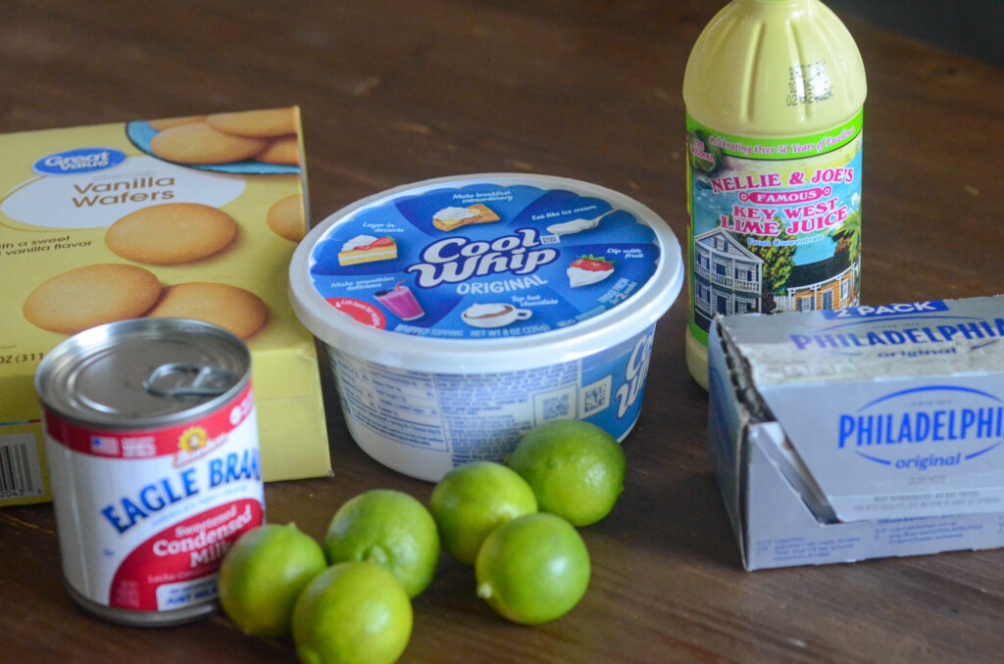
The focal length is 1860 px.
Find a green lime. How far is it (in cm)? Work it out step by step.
Pixel: (386, 537)
Edge pixels: (334, 513), (437, 558)
Size in the image = sqrt((437 - 334)^2 + (558 - 513)^2) = 112 px
True size: about 3.8 cm
Depth = focal length * true size / size in the image = 1860 * 3.8 / 112 = 63.1 cm
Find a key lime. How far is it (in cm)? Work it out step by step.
Pixel: (267, 577)
Edge pixels: (238, 626), (296, 528)
Size in the image = sqrt((296 - 238)^2 + (626 - 528)^2) = 114 px
True size: about 3.8 cm
Depth = focal length * true size / size in the image = 1860 * 3.8 / 114 = 62.0 cm
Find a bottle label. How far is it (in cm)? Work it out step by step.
Pixel: (773, 221)
Edge pixels: (707, 342), (860, 112)
Size in the image = sqrt((860 - 707)^2 + (342 - 112)^2) = 276 px
True size: about 10.7 cm
Depth = focal length * true size / size in the image = 1860 * 10.7 / 276 = 72.1 cm
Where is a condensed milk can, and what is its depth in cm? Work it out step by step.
Pixel: (150, 465)
Edge pixels: (147, 625), (153, 321)
Size in the image = sqrt((153 - 147)^2 + (625 - 321)^2) = 304 px
True size: about 10.2 cm
Depth = focal length * true size / size in the image = 1860 * 10.2 / 304 = 62.4 cm
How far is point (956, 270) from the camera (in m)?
0.83
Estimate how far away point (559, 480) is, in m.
0.66
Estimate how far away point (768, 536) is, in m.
0.65
